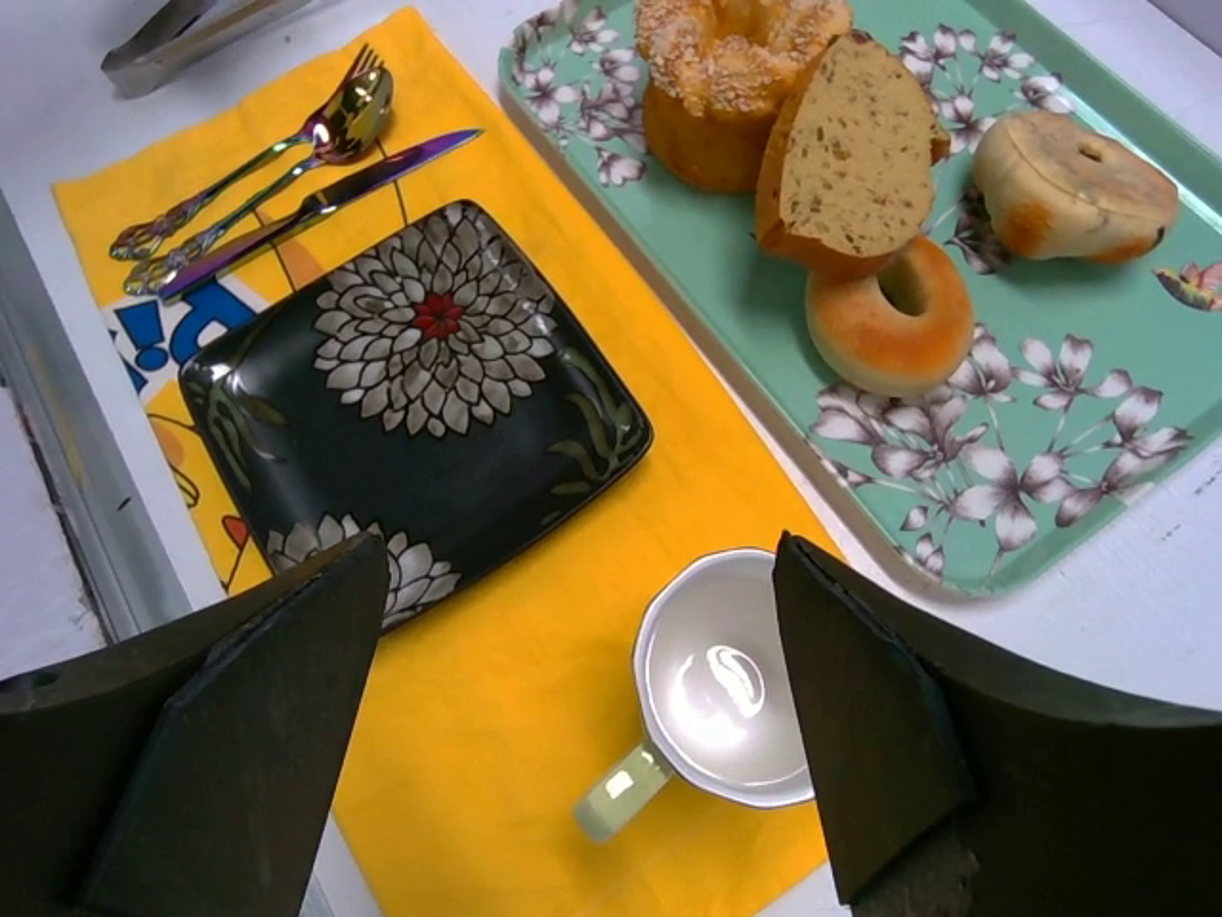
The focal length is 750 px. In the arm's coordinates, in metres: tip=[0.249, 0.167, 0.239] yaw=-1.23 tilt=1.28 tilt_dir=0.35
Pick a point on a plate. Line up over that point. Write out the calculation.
Plate: pixel (422, 400)
Going straight down, the gripper lands at: (605, 681)
Offset right in the image ~ -0.099 m
Offset up in the image ~ 0.143 m
Image right, in the arm's axes = (cos(yaw), sin(yaw)) = (cos(-1.23), sin(-1.23)) = (0.334, -0.942)
Image up, in the arm's axes = (-sin(yaw), cos(yaw)) = (0.942, 0.334)
Move = offset right * image right + offset up * image up = -0.099 * (0.334, -0.942) + 0.143 * (0.942, 0.334) = (0.102, 0.141) m
New position = tip + move = (0.249, 0.167) + (0.102, 0.141) = (0.351, 0.308) m
Distance to move = sqrt(0.102**2 + 0.141**2) = 0.174 m
Lined up before the move (within 0.02 m)? 0.174 >= 0.02, so no
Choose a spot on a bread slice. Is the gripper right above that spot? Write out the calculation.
Bread slice: pixel (854, 144)
Going straight down, the gripper lands at: (605, 681)
Offset right in the image ~ 0.119 m
Offset up in the image ~ 0.241 m
Image right, in the arm's axes = (cos(yaw), sin(yaw)) = (cos(-1.23), sin(-1.23)) = (0.334, -0.942)
Image up, in the arm's axes = (-sin(yaw), cos(yaw)) = (0.942, 0.334)
Move = offset right * image right + offset up * image up = 0.119 * (0.334, -0.942) + 0.241 * (0.942, 0.334) = (0.267, -0.032) m
New position = tip + move = (0.249, 0.167) + (0.267, -0.032) = (0.516, 0.135) m
Distance to move = sqrt(0.267**2 + (-0.032)**2) = 0.269 m
Lined up (within 0.02 m)? 0.269 >= 0.02, so no
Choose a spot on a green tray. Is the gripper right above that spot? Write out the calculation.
Green tray: pixel (1083, 396)
Going straight down, the gripper lands at: (605, 681)
Offset right in the image ~ 0.253 m
Offset up in the image ~ 0.147 m
Image right, in the arm's axes = (cos(yaw), sin(yaw)) = (cos(-1.23), sin(-1.23)) = (0.334, -0.942)
Image up, in the arm's axes = (-sin(yaw), cos(yaw)) = (0.942, 0.334)
Move = offset right * image right + offset up * image up = 0.253 * (0.334, -0.942) + 0.147 * (0.942, 0.334) = (0.223, -0.189) m
New position = tip + move = (0.249, 0.167) + (0.223, -0.189) = (0.472, -0.022) m
Distance to move = sqrt(0.223**2 + (-0.189)**2) = 0.292 m
Lined up (within 0.02 m)? 0.292 >= 0.02, so no
